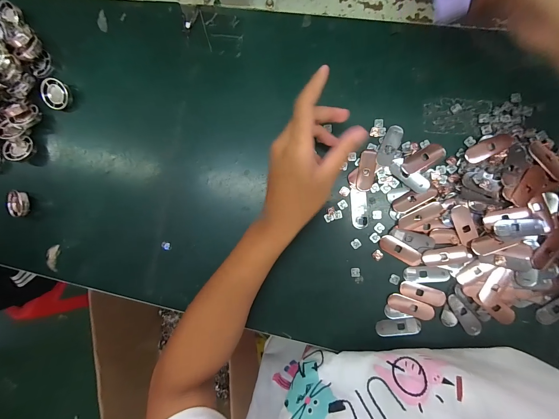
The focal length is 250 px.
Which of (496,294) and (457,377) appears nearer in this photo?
(457,377)

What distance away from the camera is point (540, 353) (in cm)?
27.3

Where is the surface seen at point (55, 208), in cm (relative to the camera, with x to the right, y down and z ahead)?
(-32.7, -0.1, 36.6)

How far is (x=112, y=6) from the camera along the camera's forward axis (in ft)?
1.160

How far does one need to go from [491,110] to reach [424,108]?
0.070 meters

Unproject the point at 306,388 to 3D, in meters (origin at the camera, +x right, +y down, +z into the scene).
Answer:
(0.028, 0.186, 0.260)

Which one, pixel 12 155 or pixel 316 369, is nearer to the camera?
pixel 316 369

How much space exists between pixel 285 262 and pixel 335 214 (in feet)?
0.282

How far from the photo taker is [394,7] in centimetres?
30.1

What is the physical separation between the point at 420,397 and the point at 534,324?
0.177m

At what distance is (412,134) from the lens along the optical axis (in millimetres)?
292

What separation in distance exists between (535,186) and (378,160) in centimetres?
16.2

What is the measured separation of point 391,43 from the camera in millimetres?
298

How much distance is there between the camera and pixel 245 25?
12.72 inches

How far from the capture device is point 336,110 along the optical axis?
0.844 feet

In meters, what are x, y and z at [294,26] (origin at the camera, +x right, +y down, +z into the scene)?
(0.019, -0.230, 0.316)

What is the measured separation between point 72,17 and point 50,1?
1.52 inches

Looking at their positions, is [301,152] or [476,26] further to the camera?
[476,26]

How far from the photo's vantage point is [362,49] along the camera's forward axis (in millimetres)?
302

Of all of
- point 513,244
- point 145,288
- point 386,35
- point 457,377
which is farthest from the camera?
point 145,288

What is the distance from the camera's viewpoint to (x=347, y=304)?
301 mm

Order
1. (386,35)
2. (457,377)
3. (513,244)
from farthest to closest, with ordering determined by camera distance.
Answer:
1. (386,35)
2. (513,244)
3. (457,377)

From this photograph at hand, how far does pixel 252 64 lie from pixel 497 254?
361mm
